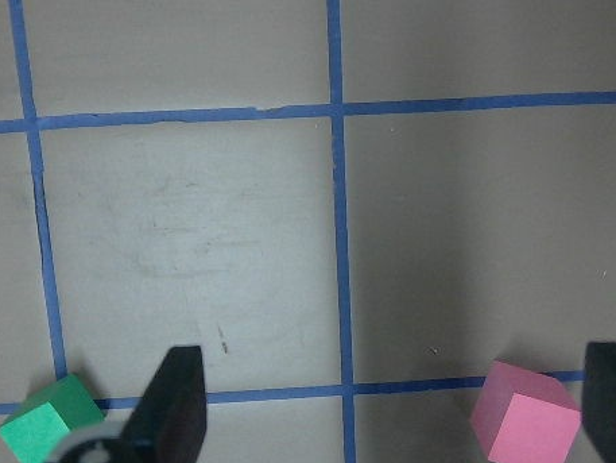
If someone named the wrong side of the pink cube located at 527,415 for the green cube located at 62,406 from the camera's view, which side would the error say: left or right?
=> right
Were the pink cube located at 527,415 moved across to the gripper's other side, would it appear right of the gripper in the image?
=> no
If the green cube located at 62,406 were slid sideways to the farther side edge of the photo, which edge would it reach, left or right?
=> right
